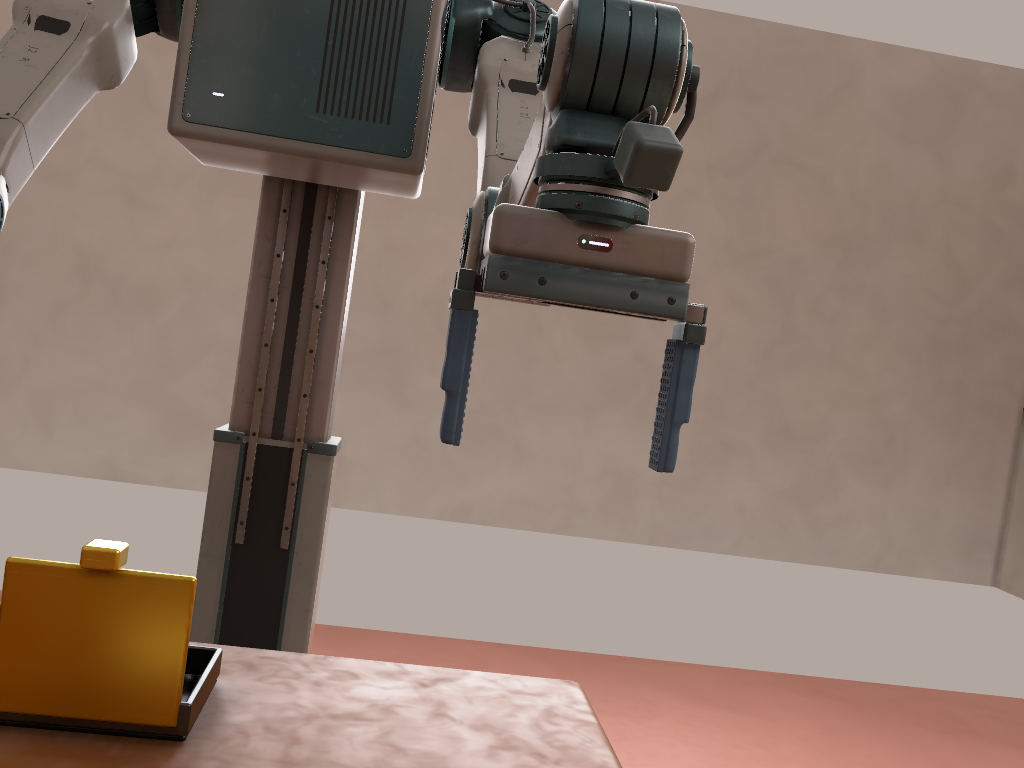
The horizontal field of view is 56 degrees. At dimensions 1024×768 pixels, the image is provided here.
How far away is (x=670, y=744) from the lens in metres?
2.836

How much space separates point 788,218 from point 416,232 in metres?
2.268

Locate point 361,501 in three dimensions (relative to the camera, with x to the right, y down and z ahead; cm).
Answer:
(-89.0, 69.5, 572.6)

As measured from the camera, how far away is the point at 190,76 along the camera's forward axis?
107.7cm

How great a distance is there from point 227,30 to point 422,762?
32.21 inches

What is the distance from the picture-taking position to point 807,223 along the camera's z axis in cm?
593.9

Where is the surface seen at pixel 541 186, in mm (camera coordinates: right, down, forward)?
(16, -108, 530)

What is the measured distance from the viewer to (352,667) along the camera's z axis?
816 mm

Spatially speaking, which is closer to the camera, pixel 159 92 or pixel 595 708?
pixel 595 708

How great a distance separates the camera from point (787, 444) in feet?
19.690

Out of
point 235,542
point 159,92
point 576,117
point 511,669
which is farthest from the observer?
point 159,92

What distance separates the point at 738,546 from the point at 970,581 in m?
1.558

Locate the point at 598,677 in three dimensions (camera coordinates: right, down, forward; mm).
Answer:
(298, 1012, 3341)

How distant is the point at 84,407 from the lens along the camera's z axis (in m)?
5.521

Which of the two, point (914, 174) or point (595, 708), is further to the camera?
point (914, 174)

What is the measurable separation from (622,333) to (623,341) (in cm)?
4.9

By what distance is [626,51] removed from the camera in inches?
19.77

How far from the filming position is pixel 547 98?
20.82 inches

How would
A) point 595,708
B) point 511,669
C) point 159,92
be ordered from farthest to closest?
point 159,92, point 511,669, point 595,708

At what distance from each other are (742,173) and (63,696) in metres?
5.715

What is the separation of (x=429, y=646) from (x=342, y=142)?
2610 millimetres

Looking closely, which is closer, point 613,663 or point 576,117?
point 576,117

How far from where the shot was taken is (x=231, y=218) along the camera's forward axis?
5555 mm
